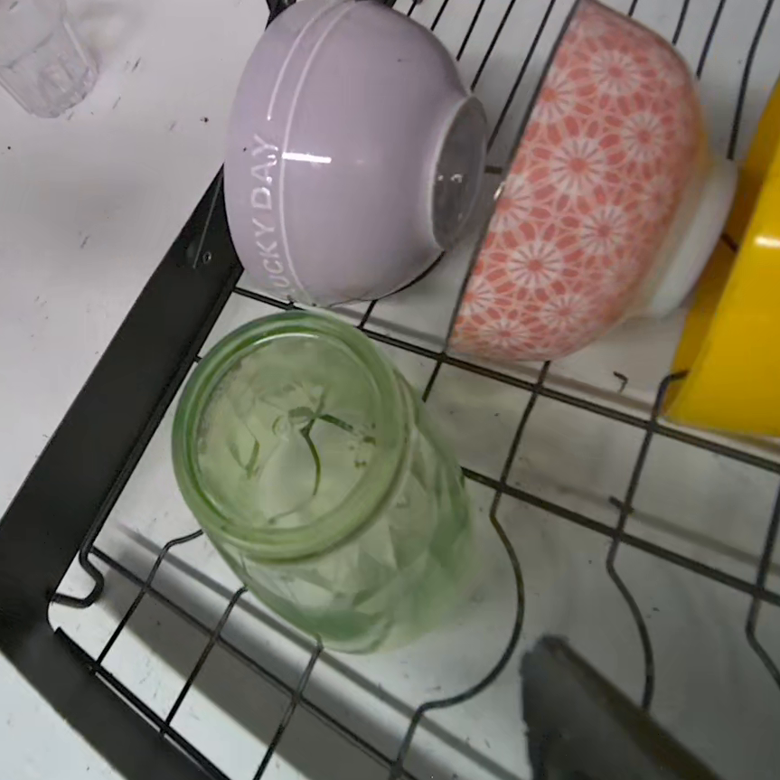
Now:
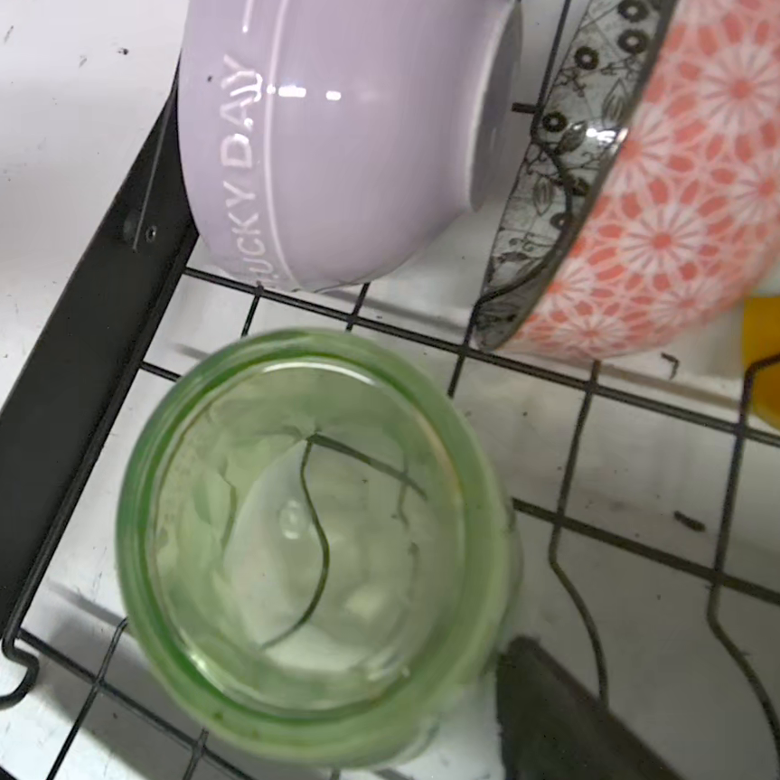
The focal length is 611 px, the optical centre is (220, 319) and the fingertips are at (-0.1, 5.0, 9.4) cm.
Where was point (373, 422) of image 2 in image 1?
[344, 384]
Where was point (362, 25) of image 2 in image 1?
[351, 115]
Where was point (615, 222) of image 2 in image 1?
[500, 251]
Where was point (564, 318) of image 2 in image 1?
[482, 321]
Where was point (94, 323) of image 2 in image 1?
[161, 321]
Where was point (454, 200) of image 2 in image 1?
[421, 238]
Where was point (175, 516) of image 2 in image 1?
[213, 443]
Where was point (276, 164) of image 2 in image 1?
[288, 208]
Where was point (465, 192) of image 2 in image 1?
[430, 233]
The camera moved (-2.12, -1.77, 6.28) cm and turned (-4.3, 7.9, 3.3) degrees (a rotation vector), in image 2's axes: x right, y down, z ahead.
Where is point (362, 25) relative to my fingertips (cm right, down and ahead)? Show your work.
Same point in image 1: (351, 115)
Lens distortion: small
Without the rotation = (351, 115) rotated by (4.3, -7.9, -3.3) degrees = (254, 62)
Shift in x = 254 - 362 = -108 px
Pixels from centre = 254 - 220 = 34 px
Depth = (focal length * move right - pixels from centre * move ahead) / shift = (611 * (-2.12) - 34 * 6.28) / (-108) = (-1295.32 - 213.52) / (-108) = -1508.84 / (-108) = 14.0 cm
Right of the camera ≈ 3.3 cm
Down from the camera ≈ -6.3 cm
From the fingertips = (right, down, depth) - fingertips = (3.3, -6.3, 14.0) - (-0.1, 5.0, 9.4) = (3.4, -11.3, 4.6) cm
Would the fingertips close on that exact spot? no
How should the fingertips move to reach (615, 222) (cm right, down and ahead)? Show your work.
Same point in image 1: (500, 251)
Lens distortion: small
Without the rotation = (500, 251) rotated by (4.3, -7.9, -3.3) degrees = (401, 196)
Shift in x = 401 - 615 = -214 px
Pixels from centre = 401 - 220 = 181 px
Depth = (focal length * move right - pixels from centre * move ahead) / shift = (611 * (-2.12) - 181 * 6.28) / (-214) = (-1295.32 - 1136.68) / (-214) = -2432 / (-214) = 11.4 cm
Right of the camera = (x - centre x) * depth / focal length = (615 - 220) * 11.4 / 611 = 7.4 cm
Down from the camera = (y - centre y) * depth / focal length = (222 - 319) * 11.4 / 611 = -1.8 cm
From the fingertips = (right, down, depth) - fingertips = (7.4, -1.8, 11.4) - (-0.1, 5.0, 9.4) = (7.5, -6.8, 2.0) cm
Would the fingertips close on that exact spot? no
